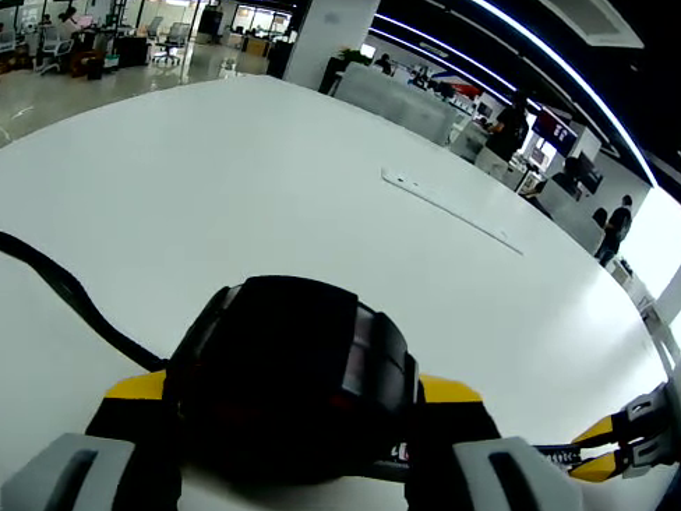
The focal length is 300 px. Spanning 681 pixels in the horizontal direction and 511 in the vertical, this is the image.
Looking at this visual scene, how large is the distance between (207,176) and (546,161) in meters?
3.89

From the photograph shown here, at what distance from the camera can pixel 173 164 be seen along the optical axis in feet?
0.83

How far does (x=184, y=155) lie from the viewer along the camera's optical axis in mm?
270

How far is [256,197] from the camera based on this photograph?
0.860 feet

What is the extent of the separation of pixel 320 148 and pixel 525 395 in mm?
416

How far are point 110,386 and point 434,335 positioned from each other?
8.53 inches

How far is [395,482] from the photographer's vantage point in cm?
11.8

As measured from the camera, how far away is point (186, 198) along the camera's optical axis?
0.22m

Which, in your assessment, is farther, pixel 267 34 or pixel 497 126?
pixel 267 34

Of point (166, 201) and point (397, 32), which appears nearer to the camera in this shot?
point (166, 201)

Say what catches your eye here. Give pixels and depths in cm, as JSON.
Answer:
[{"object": "tape measure", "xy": [290, 345], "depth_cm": 6.7}]

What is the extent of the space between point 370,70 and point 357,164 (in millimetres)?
731

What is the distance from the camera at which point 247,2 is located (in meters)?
4.10

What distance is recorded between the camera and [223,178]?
26.6cm

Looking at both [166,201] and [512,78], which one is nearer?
[166,201]

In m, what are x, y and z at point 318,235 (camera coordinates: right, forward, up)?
(-0.019, 0.256, 0.018)

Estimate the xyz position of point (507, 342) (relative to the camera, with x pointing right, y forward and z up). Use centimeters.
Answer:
(16.6, 24.8, -8.6)

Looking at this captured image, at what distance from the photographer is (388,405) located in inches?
2.78
